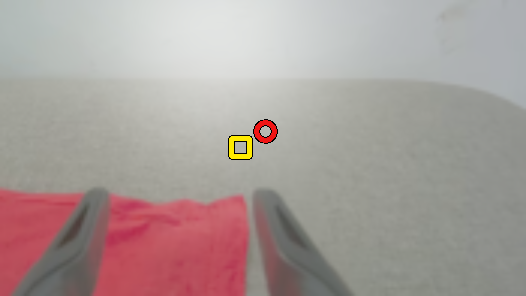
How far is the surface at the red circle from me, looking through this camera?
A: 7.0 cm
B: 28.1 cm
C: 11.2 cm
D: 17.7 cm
B
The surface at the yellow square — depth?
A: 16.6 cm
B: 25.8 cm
B
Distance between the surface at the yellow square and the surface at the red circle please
3.1 cm.
